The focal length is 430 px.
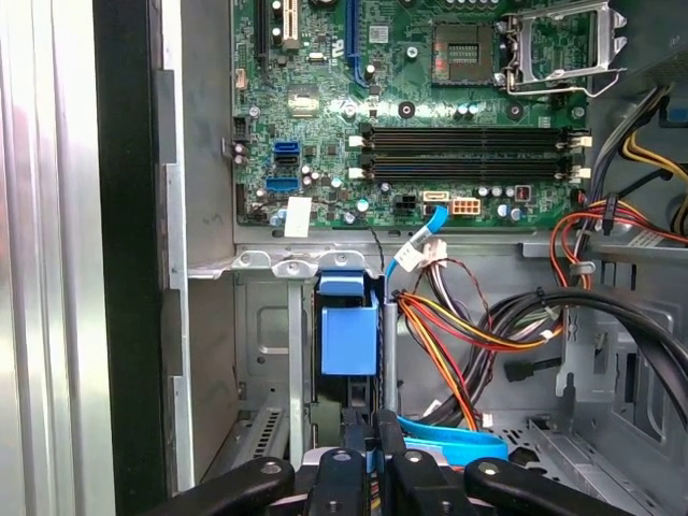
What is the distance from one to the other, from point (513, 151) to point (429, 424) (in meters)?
0.19

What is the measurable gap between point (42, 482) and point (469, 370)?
0.34 meters

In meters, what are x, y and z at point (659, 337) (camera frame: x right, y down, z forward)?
(0.156, 0.036, 0.207)

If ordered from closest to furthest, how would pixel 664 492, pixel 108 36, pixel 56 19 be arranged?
pixel 108 36 → pixel 664 492 → pixel 56 19

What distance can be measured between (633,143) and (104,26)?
288 mm

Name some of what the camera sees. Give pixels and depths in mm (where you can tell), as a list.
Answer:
- motherboard (430, 108): 291 mm
- disk (349, 337): 162 mm
- flat blue cable (452, 443)

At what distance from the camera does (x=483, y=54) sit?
286 mm

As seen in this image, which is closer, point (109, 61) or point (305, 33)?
point (109, 61)

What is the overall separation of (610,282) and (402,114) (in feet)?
0.57

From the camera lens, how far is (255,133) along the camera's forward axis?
0.29 m

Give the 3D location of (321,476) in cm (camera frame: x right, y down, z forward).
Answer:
(-0.5, 5.1, 10.1)

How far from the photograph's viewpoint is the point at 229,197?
0.955ft

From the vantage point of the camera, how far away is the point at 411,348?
0.32 meters

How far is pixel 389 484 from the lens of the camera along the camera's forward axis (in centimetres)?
11.0

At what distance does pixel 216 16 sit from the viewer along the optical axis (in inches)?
10.34

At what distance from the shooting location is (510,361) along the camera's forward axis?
1.048 ft

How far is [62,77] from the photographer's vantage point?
0.31 m

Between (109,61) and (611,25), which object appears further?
(611,25)
